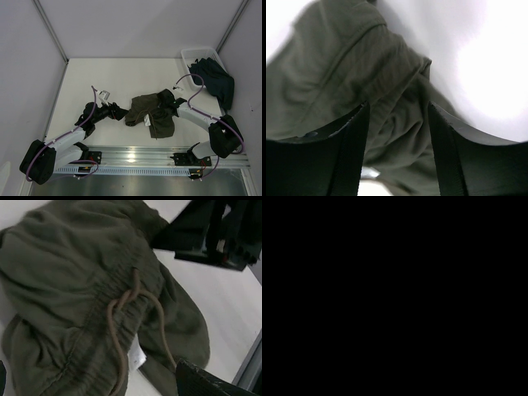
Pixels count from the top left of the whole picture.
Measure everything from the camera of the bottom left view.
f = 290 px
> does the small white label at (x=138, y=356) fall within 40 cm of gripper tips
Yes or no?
Yes.
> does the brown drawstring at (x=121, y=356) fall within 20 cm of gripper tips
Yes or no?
Yes.
